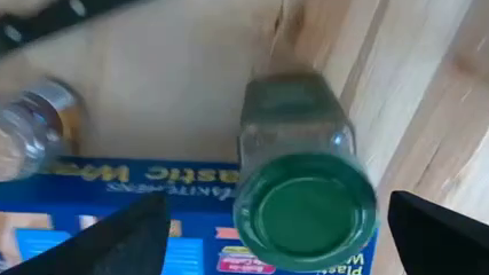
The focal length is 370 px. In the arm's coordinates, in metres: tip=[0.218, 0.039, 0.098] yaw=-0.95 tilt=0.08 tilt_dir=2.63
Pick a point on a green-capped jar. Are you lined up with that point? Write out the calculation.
Green-capped jar: pixel (306, 210)
Going straight down, the gripper lands at: (282, 201)
Error right in the image ≈ 0.008 m
Error up in the image ≈ -0.003 m
Image right, in the arm's axes = (cos(yaw), sin(yaw)) = (cos(-0.95), sin(-0.95)) = (0.582, -0.813)
Image up, in the arm's axes = (-sin(yaw), cos(yaw)) = (0.813, 0.582)
Move = error right × image right + error up × image up = 0.008 × (0.582, -0.813) + (-0.003) × (0.813, 0.582) = (0.002, -0.008) m
Goal = tip + move = (0.218, 0.039) + (0.002, -0.008) = (0.220, 0.031) m
Distance to move = √(0.002² + (-0.008)²) = 0.008 m
Lined up (within 0.02 m)? 0.008 < 0.02, so yes
